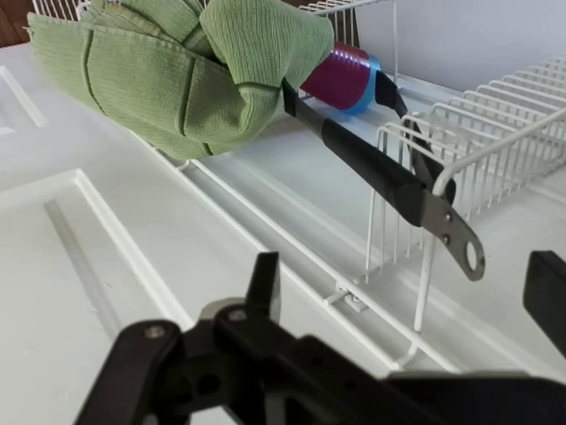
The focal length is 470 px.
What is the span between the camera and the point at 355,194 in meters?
0.40

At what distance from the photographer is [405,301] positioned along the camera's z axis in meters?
0.29

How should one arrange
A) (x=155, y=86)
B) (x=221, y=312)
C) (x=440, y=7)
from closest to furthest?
(x=221, y=312)
(x=155, y=86)
(x=440, y=7)

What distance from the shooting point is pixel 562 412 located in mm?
80

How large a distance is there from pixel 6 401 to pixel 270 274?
0.714 ft

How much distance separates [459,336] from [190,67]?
0.988 feet

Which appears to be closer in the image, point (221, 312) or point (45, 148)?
point (221, 312)

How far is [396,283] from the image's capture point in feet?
1.00

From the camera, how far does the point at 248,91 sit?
0.38m

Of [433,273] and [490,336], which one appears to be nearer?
[490,336]

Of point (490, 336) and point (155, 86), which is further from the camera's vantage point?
point (155, 86)

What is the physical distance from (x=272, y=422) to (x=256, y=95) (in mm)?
315

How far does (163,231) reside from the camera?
38.4 cm

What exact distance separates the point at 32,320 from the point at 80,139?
274 mm

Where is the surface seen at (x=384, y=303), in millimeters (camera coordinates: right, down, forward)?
(65, 58, 292)

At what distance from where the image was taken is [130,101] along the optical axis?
1.298 ft

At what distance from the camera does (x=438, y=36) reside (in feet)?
4.00

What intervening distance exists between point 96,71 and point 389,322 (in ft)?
1.04

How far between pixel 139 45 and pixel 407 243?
26.9 centimetres

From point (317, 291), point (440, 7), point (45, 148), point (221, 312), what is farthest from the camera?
point (440, 7)

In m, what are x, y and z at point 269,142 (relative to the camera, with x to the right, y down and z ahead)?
(-0.013, -0.073, 0.493)

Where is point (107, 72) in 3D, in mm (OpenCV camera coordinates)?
(-144, -116, 401)

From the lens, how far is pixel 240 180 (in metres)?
0.44
